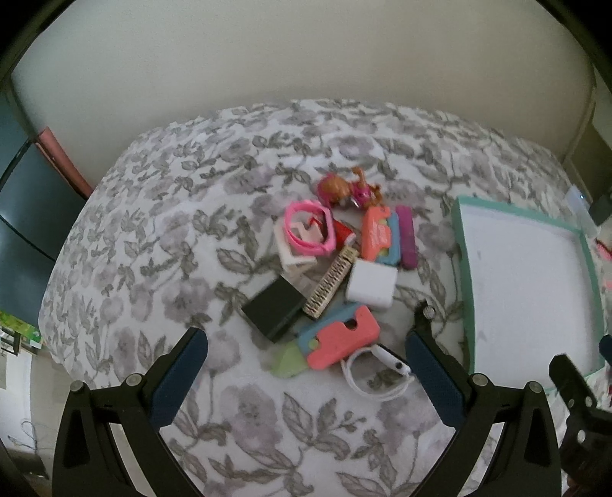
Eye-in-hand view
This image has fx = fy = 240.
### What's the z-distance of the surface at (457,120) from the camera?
roughly 34.9 centimetres

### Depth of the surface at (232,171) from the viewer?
roughly 34.9 centimetres

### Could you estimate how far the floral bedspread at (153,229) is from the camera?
roughly 31.9 centimetres

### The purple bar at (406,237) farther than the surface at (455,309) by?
roughly 3.5 centimetres

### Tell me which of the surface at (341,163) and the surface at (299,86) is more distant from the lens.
the surface at (299,86)

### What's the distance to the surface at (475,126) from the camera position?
roughly 33.6 centimetres

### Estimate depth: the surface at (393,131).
roughly 34.2 centimetres

